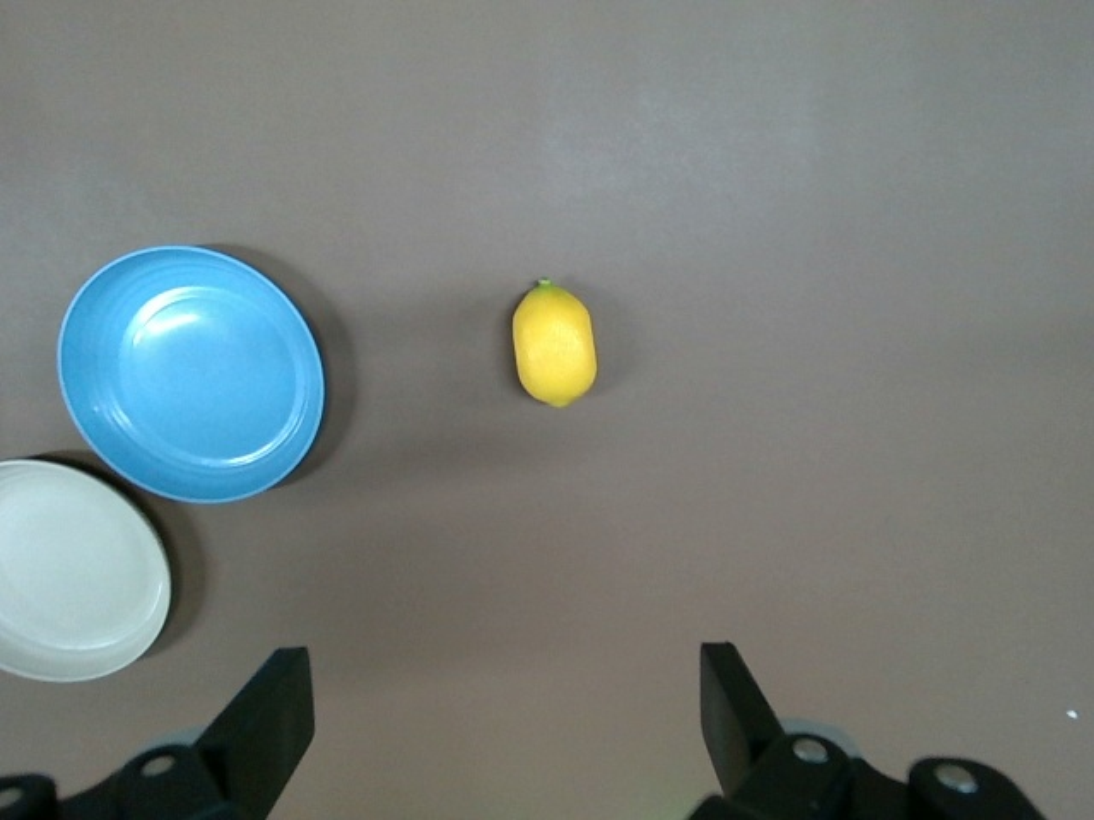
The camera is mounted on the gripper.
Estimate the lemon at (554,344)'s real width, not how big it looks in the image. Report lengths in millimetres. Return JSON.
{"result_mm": 58}

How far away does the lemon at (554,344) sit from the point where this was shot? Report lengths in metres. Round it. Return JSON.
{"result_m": 0.46}

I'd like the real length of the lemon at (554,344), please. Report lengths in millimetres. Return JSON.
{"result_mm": 95}

